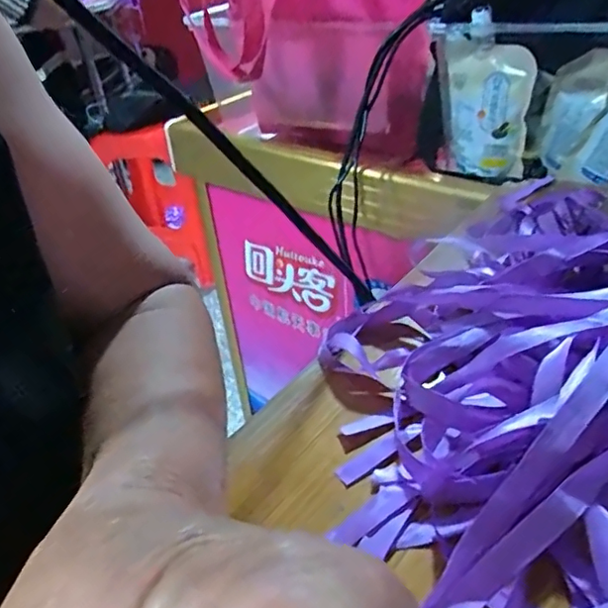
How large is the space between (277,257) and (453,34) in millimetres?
347

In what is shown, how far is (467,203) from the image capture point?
0.50m

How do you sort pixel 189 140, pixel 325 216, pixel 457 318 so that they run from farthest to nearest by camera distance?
pixel 189 140 > pixel 325 216 > pixel 457 318

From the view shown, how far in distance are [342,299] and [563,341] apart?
0.47 m

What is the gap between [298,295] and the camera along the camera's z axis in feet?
2.47

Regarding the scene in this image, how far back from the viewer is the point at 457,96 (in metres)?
0.50

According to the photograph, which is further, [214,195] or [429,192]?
[214,195]

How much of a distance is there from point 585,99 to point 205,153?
0.46 meters

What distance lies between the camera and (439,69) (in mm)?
513

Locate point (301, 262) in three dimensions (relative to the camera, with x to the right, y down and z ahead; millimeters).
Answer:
(-3, -52, 715)

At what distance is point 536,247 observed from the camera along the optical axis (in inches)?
12.33

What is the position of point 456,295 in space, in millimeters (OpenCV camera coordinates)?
(78, -4, 292)

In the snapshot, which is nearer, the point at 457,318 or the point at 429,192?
the point at 457,318

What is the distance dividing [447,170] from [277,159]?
210 millimetres

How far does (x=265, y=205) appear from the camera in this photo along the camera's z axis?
0.70 meters

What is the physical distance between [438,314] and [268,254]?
476 millimetres

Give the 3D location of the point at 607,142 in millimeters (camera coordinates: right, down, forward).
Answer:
(242, -129, 465)

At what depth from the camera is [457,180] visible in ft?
1.68

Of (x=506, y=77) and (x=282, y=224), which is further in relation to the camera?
(x=282, y=224)

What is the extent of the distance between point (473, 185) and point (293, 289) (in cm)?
31.0

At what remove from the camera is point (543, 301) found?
26.3cm

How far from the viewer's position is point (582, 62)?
443 mm

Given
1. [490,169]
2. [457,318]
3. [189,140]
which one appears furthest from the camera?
[189,140]
